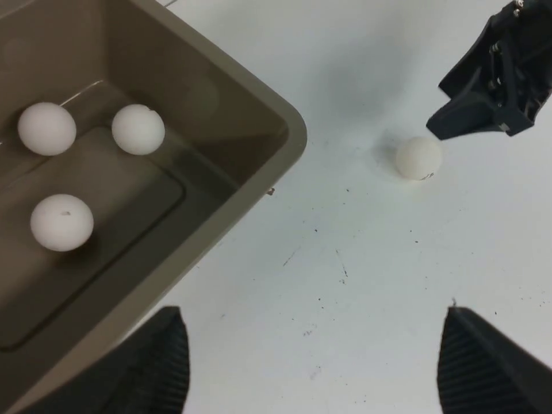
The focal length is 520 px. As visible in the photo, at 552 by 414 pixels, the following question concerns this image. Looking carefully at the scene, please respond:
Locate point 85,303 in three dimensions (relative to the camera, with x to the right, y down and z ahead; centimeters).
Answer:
(-13.6, 6.9, 38.0)

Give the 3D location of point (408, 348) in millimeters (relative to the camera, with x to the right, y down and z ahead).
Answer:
(104, 111, 402)

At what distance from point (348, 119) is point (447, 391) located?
0.42 m

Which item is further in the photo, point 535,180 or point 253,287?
point 535,180

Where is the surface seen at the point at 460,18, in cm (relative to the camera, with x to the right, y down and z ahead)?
(21.9, -22.4, 61.1)

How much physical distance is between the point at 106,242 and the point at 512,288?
1.118 ft

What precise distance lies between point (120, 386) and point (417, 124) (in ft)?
1.57

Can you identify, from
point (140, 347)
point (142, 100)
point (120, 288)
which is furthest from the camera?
point (142, 100)

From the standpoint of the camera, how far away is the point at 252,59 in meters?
0.52

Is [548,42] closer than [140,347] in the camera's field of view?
No

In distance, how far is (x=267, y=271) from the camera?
0.41 metres

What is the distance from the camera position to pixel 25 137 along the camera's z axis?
0.41 m

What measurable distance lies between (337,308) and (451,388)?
303 mm

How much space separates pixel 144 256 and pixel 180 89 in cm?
13.7

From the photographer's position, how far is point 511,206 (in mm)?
488

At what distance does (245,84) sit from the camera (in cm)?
38.3

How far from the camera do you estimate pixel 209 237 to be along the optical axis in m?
0.33

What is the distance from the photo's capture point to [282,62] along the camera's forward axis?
1.728 feet

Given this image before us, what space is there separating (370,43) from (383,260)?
0.840 ft

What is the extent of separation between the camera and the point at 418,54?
0.57m

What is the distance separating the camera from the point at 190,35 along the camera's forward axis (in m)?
0.40

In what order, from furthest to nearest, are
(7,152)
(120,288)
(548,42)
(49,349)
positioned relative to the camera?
(7,152) > (120,288) > (49,349) > (548,42)

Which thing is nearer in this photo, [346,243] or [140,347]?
[140,347]
